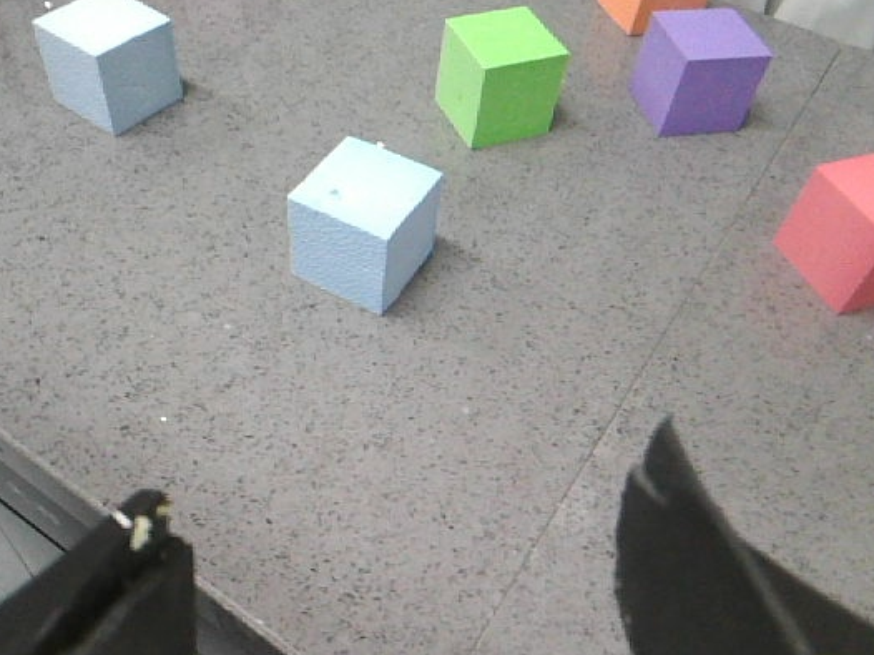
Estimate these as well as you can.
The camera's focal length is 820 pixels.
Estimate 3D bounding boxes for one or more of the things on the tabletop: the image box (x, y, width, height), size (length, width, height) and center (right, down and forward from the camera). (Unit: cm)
light blue cube: [287, 136, 157, 178]; [6.4, 6.1, 6.1]; [-3.8, -5.2, 44.3] cm

